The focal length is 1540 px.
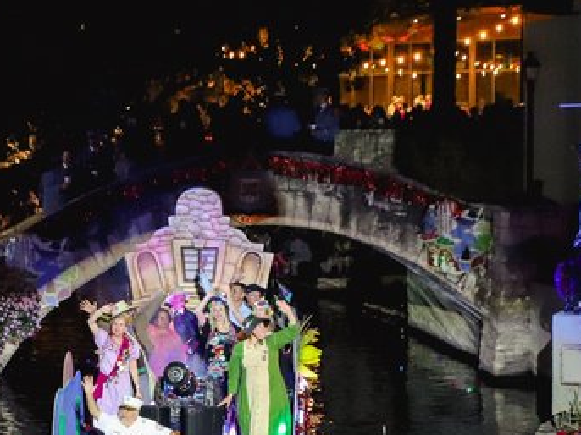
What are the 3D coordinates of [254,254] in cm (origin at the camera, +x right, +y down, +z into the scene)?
(-43, 46, 1874)

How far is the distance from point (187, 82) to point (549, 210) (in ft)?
43.2

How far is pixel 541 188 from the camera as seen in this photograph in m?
34.0

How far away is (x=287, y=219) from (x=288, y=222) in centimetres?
8

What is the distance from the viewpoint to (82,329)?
3539cm

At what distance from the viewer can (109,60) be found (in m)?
36.1

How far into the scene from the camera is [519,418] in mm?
25343

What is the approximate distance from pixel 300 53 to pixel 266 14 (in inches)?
60.3

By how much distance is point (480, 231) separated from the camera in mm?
28956

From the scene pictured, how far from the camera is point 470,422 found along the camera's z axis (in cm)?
2507

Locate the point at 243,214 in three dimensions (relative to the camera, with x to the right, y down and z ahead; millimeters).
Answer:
(-880, -62, 28459)

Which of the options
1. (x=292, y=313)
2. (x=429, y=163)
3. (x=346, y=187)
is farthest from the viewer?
(x=429, y=163)

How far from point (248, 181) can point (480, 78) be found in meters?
19.9

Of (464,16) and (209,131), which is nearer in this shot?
(209,131)

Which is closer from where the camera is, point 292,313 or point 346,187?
point 292,313

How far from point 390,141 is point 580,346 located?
1174 centimetres

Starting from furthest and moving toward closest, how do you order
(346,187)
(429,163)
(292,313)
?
1. (429,163)
2. (346,187)
3. (292,313)

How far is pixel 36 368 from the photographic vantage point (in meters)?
30.0

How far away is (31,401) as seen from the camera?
26530 millimetres

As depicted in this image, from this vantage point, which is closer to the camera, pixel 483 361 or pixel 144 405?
pixel 144 405

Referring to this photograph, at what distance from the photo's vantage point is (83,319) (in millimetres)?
37233

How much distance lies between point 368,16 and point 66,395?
23.4m

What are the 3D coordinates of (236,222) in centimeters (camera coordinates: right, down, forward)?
(-101, 9, 2855)
